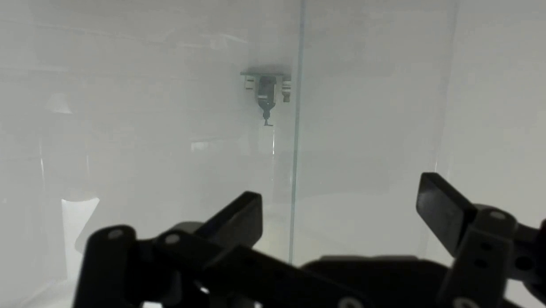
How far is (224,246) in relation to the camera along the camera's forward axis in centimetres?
9.8

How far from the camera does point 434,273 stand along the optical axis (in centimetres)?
9.1

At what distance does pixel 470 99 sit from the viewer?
3.114ft

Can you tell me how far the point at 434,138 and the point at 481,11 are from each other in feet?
1.213

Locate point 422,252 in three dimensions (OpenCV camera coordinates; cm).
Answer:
(49.6, 32.8, 108.8)

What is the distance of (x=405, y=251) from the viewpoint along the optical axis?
1.118 meters

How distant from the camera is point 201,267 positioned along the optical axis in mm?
93

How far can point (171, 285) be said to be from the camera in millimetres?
107

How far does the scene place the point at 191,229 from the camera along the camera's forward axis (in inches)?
4.72

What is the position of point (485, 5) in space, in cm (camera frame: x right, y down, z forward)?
(57.8, -40.4, 88.9)

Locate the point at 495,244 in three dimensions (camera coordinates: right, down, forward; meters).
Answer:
(0.064, 0.026, 0.094)

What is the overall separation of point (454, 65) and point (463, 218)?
3.245 ft

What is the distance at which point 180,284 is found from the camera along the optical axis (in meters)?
0.107

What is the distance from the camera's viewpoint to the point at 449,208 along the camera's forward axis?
13.3cm

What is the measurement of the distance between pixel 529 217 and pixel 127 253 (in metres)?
1.117
